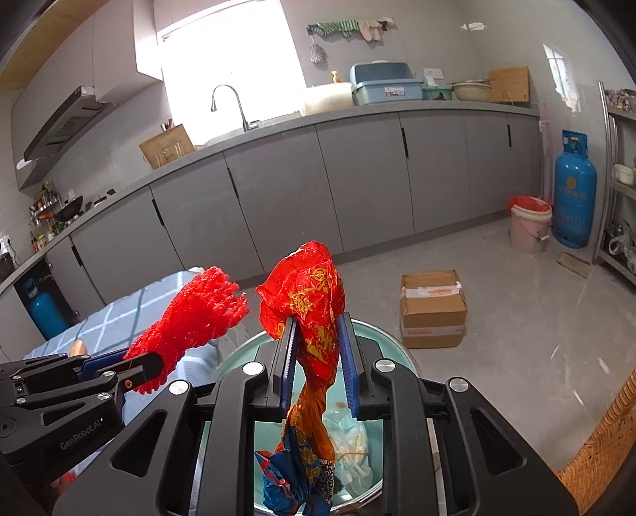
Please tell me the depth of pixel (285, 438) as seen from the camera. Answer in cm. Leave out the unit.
9.2
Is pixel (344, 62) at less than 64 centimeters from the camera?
No.
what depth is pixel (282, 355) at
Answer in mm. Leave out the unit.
87
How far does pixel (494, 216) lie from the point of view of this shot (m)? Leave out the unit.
1.253
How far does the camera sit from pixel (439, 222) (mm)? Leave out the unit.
1232
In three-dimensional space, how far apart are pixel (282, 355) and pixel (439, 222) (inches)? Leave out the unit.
53.9
